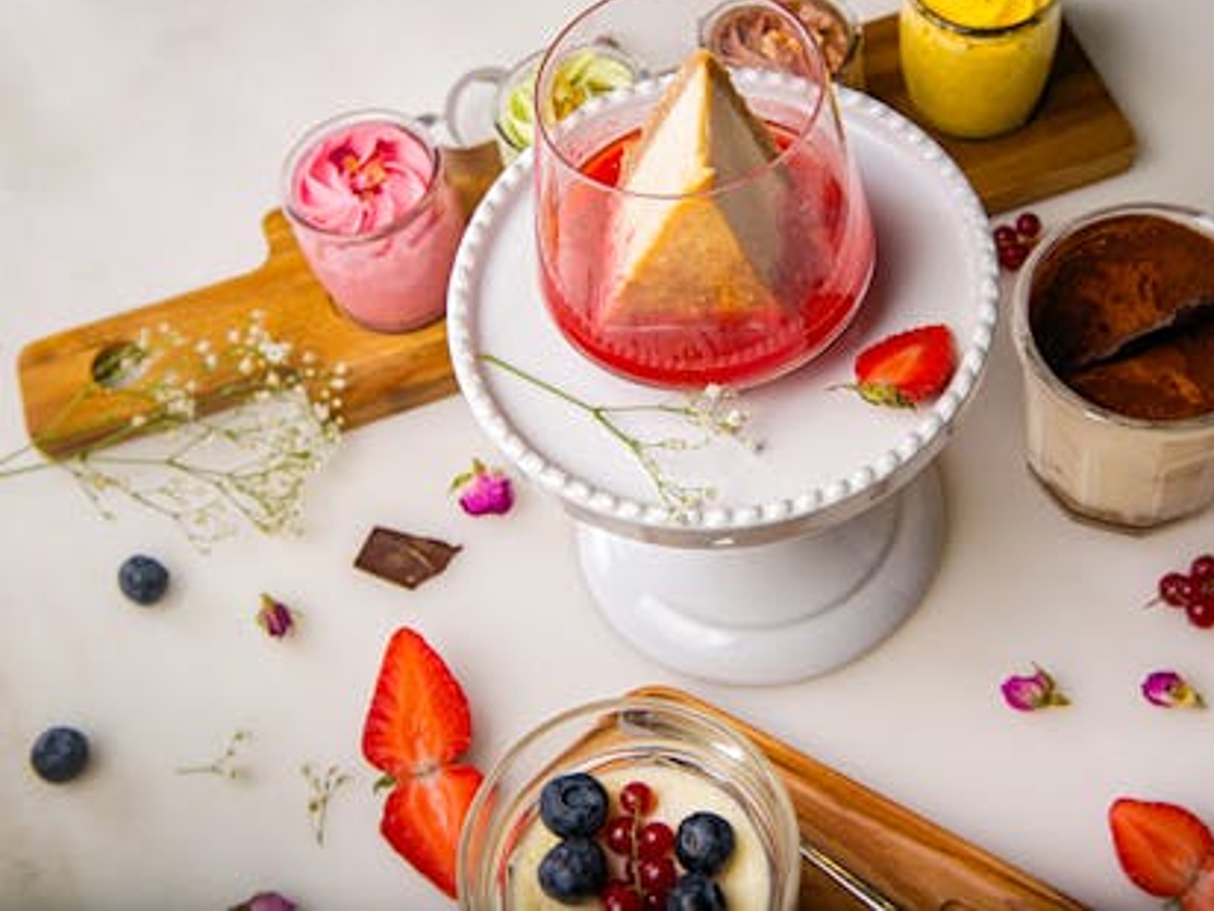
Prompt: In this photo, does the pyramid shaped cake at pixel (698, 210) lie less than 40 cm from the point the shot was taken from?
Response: No.

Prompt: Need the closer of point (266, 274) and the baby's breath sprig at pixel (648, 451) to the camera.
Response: The baby's breath sprig at pixel (648, 451).

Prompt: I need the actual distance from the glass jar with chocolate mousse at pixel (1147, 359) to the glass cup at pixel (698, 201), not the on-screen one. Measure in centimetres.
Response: 16.9 cm.

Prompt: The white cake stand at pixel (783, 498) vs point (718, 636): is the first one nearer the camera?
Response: Yes.

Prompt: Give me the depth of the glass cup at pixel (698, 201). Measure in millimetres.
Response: 669 mm.

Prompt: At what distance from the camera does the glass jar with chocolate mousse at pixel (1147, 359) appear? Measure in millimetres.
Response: 772 mm.

